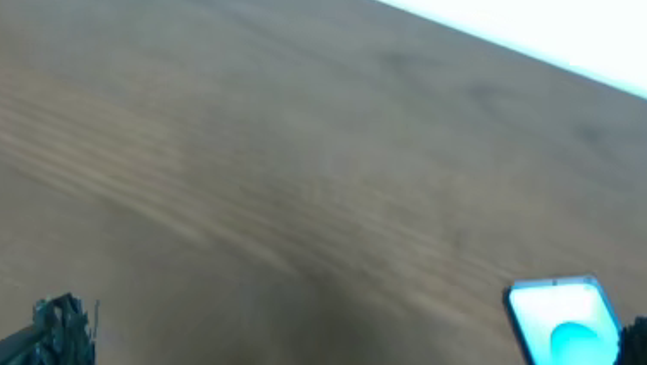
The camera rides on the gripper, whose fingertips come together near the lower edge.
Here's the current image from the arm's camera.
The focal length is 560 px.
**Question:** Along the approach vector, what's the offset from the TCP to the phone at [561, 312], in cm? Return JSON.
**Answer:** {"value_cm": 21.7}

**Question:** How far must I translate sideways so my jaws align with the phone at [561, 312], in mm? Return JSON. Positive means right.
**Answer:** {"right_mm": 139}

